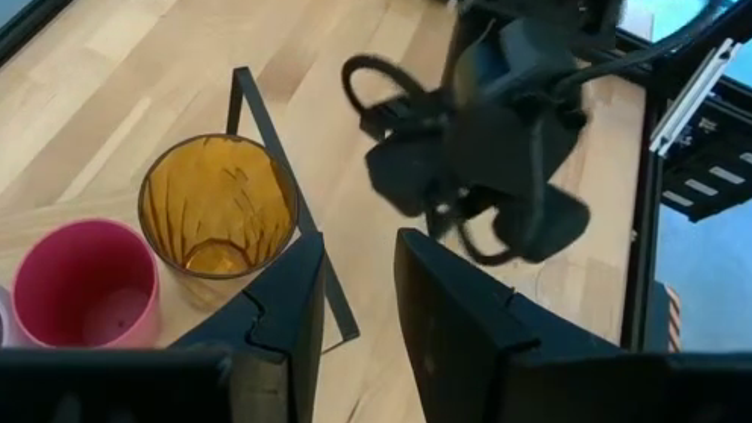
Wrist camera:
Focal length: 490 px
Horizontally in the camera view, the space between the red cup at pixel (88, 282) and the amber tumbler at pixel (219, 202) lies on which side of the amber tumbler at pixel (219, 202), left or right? left
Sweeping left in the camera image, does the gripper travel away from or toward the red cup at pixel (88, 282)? toward
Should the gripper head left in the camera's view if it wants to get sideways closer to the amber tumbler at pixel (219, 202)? yes
